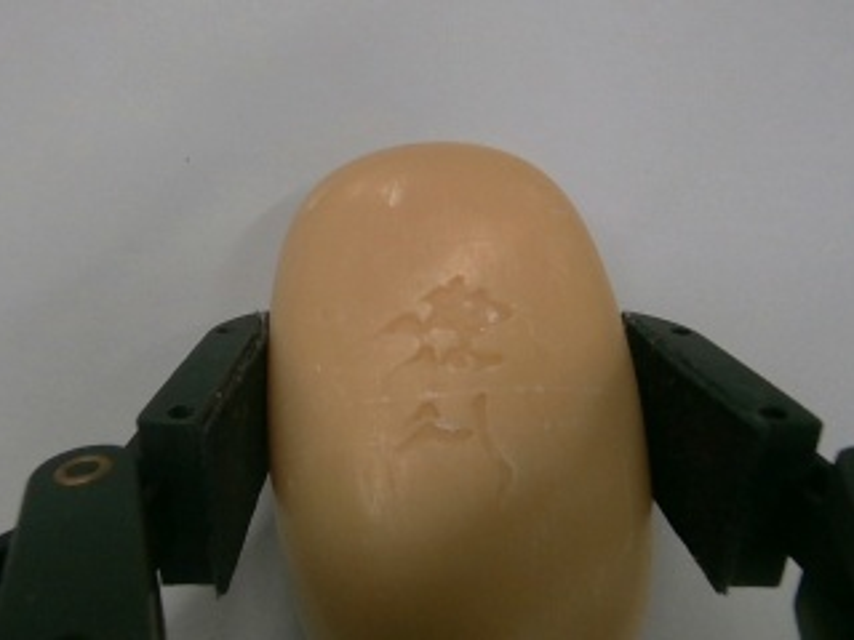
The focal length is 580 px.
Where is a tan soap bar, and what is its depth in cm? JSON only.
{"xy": [460, 460], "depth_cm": 7.3}
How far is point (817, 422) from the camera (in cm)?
6.4
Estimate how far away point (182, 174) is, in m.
0.131
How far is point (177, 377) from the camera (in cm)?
7.6
